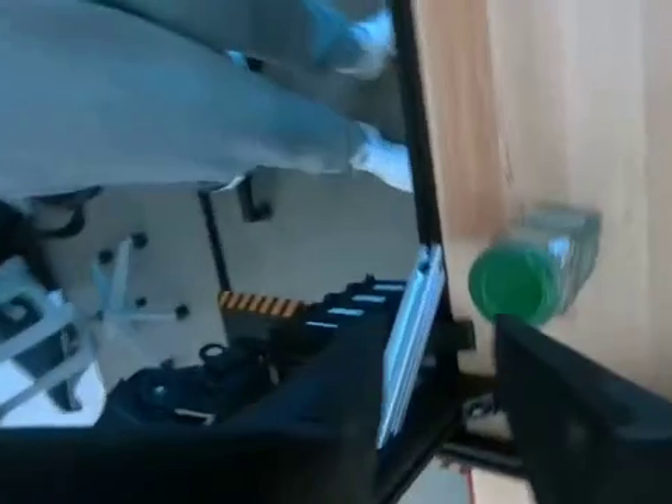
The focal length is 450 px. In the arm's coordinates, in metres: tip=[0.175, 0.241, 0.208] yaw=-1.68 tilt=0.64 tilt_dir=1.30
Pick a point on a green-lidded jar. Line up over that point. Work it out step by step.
Green-lidded jar: pixel (528, 273)
Spot straight below the gripper: (625, 210)
Gap right in the image ≈ -0.020 m
Gap up in the image ≈ -0.018 m
Image right, in the arm's axes = (cos(yaw), sin(yaw)) = (cos(-1.68), sin(-1.68)) = (-0.109, -0.994)
Image up, in the arm's axes = (-sin(yaw), cos(yaw)) = (0.994, -0.109)
Move = gap right × image right + gap up × image up = -0.020 × (-0.109, -0.994) + (-0.018) × (0.994, -0.109) = (-0.016, 0.022) m
Goal = tip + move = (0.175, 0.241) + (-0.016, 0.022) = (0.159, 0.263) m
Length of the move = √((-0.016)² + 0.022²) = 0.027 m
Lined up before moving (within 0.02 m)? 0.027 ≥ 0.02, so no
